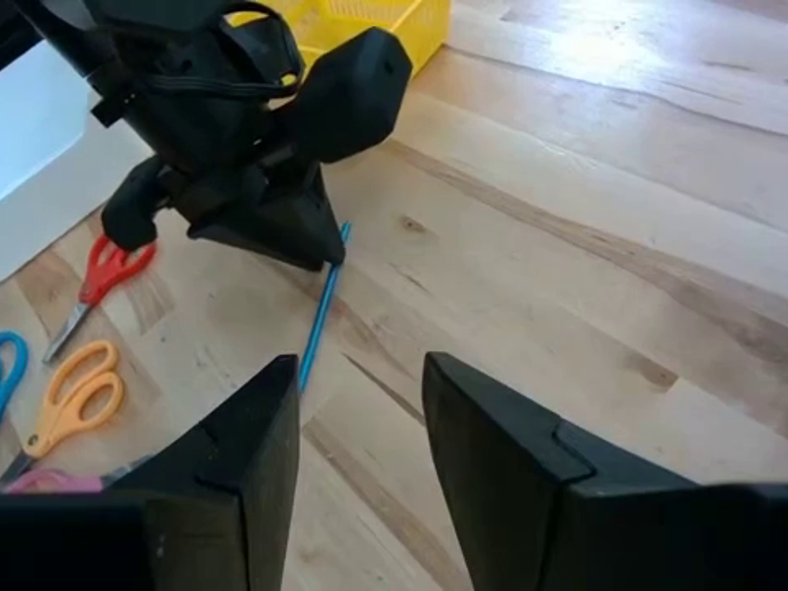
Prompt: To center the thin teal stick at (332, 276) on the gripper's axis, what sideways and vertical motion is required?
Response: 0.004 m to the left, 0.047 m down

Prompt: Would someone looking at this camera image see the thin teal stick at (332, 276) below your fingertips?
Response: no

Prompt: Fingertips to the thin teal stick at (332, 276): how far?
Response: roughly 0.208 m

